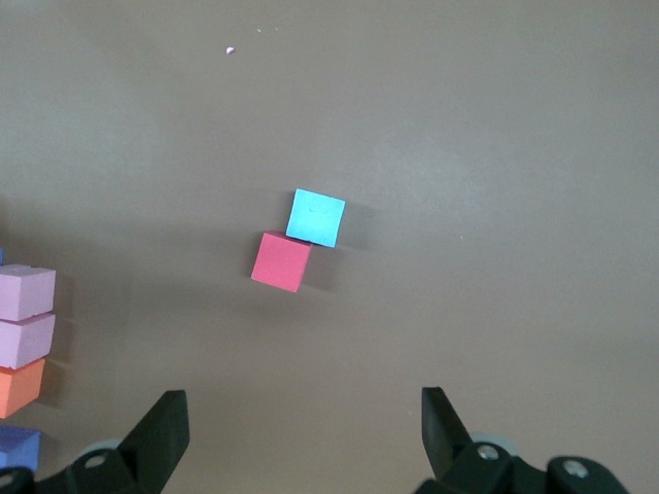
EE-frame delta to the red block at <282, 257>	left by 1.8 inches / up by 0.4 inches / forward by 12.9 inches
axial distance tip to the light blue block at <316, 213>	12.9 inches
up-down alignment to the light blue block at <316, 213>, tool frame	up by 2.5 inches
